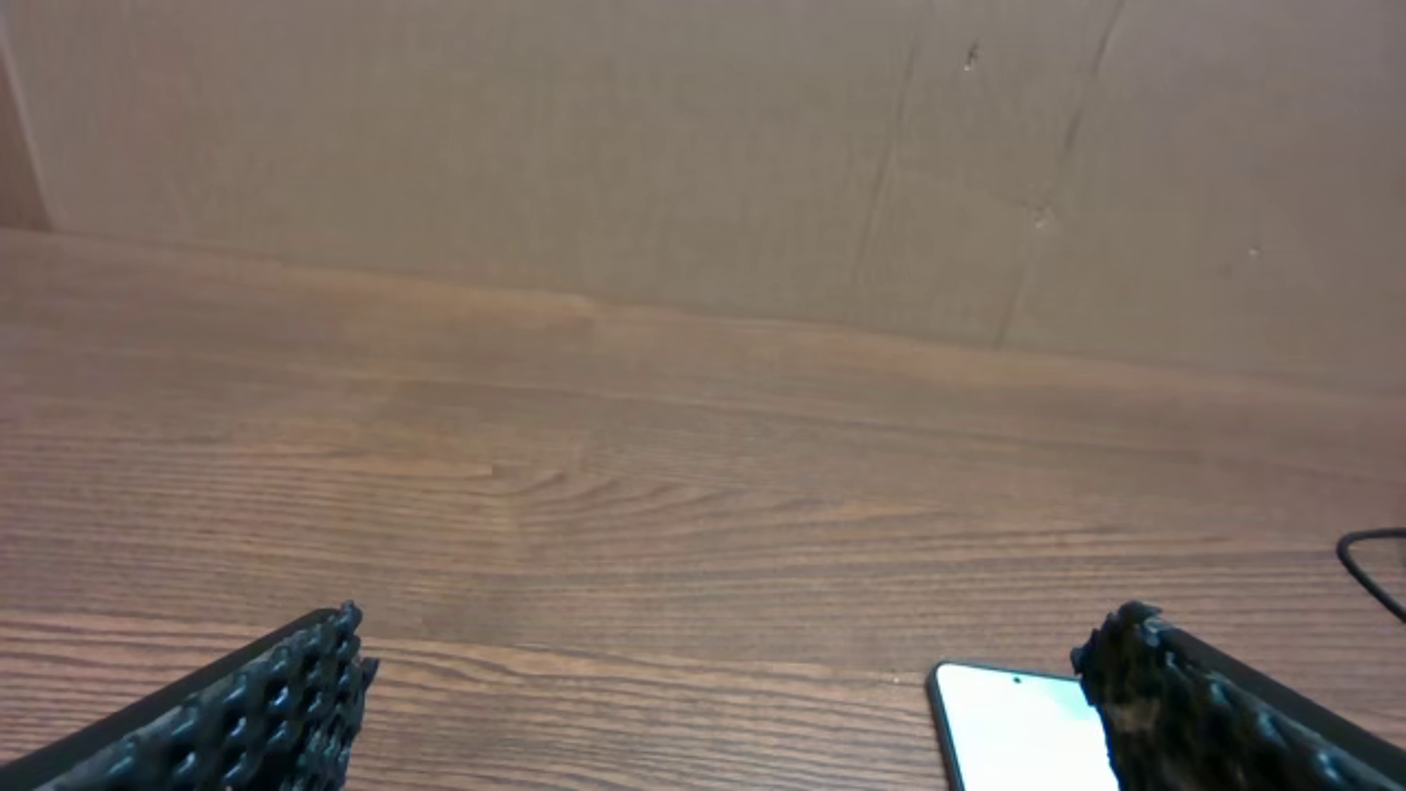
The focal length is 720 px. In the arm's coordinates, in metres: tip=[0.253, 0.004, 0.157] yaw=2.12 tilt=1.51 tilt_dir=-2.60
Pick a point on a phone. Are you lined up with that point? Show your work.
Phone: pixel (1018, 717)
Where the gripper would land if lowered vertically: below the image
Error right in the image ≈ 0.156 m
Error up in the image ≈ 0.123 m
Image right, in the arm's axes = (cos(yaw), sin(yaw)) = (cos(2.12), sin(2.12)) = (-0.522, 0.853)
Image up, in the arm's axes = (-sin(yaw), cos(yaw)) = (-0.853, -0.522)
Move = error right * image right + error up * image up = 0.156 * (-0.522, 0.853) + 0.123 * (-0.853, -0.522) = (-0.186, 0.069) m
New position = tip + move = (0.253, 0.004) + (-0.186, 0.069) = (0.067, 0.073) m
Length of the move = sqrt((-0.186)^2 + 0.069^2) = 0.198 m
Lined up (within 0.02 m)? 0.198 >= 0.02, so no
